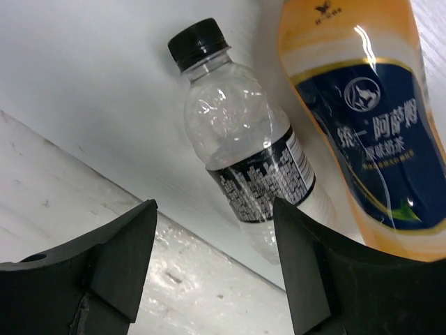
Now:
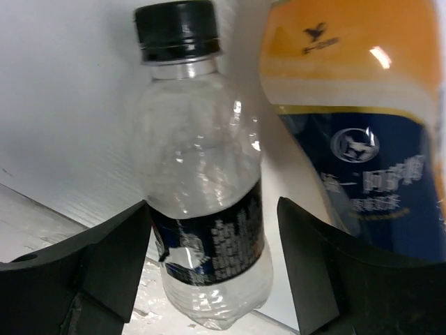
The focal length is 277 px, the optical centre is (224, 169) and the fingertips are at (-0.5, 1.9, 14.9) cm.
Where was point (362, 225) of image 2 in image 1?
[377, 174]
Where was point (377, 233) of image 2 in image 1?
[390, 179]
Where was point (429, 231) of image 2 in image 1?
[434, 171]
